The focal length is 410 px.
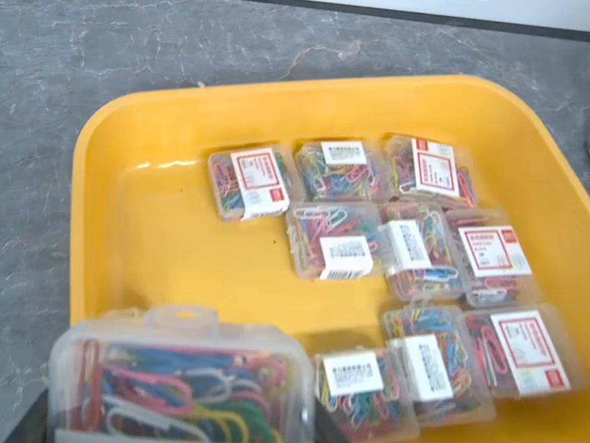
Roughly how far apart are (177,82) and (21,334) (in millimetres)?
242

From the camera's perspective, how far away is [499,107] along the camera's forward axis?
1.242 ft

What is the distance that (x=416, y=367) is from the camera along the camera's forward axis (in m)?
0.313

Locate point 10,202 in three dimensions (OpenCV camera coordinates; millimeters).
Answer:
(-222, -12, 275)

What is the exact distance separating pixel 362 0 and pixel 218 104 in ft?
0.979

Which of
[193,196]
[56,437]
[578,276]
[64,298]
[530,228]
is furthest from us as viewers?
[530,228]

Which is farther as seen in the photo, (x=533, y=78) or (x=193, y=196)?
(x=533, y=78)

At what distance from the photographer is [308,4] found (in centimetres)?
48.9

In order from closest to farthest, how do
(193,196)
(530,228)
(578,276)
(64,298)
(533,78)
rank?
(64,298) → (193,196) → (578,276) → (530,228) → (533,78)

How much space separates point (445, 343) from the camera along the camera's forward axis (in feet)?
1.088

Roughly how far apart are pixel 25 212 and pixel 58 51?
15.9 cm

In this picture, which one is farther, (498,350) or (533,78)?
(533,78)

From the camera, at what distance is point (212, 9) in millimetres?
412

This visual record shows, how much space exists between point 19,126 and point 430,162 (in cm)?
35.2

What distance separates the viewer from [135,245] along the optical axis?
294 mm

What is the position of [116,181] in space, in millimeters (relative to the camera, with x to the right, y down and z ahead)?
(-139, -28, 295)

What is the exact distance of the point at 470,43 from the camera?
0.504 metres

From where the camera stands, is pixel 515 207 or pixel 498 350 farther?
pixel 515 207

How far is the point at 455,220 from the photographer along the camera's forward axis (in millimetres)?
371

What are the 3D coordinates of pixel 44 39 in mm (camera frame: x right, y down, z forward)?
(-240, -165, 334)

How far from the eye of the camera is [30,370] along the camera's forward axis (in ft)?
0.813

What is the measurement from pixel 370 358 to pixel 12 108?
0.336 meters

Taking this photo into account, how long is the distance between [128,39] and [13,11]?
0.122 meters
